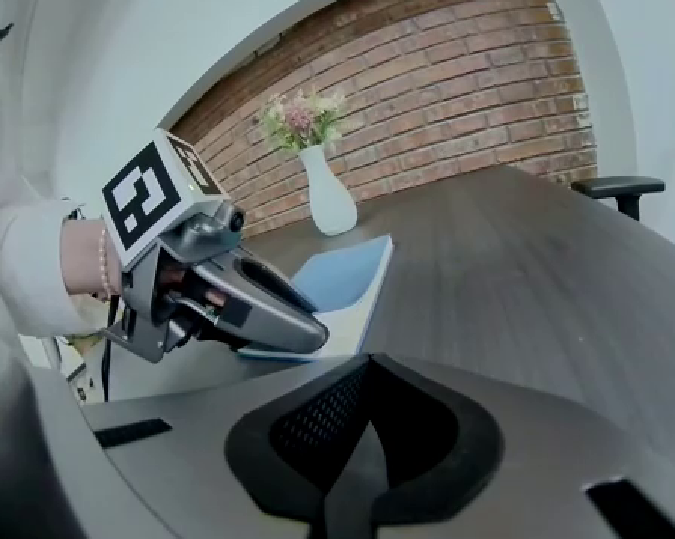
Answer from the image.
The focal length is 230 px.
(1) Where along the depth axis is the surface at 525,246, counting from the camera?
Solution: The z-distance from the camera to the surface at 525,246 is 7.6 inches.
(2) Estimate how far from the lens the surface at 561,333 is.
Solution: The surface at 561,333 is at a depth of 4.1 inches.
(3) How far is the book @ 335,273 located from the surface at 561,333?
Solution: Going straight from the book @ 335,273 to the surface at 561,333 covers 10.4 inches.
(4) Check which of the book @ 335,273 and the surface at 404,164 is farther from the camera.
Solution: Of the two, the book @ 335,273 and the surface at 404,164, the farther is the surface at 404,164.
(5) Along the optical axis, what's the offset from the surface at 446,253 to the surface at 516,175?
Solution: The distance from the camera to the surface at 516,175 minus the distance to the surface at 446,253 comes out to 5.9 inches.
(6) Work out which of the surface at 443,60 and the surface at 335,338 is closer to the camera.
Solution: For the surface at 443,60 versus the surface at 335,338, closer to the camera is the surface at 335,338.
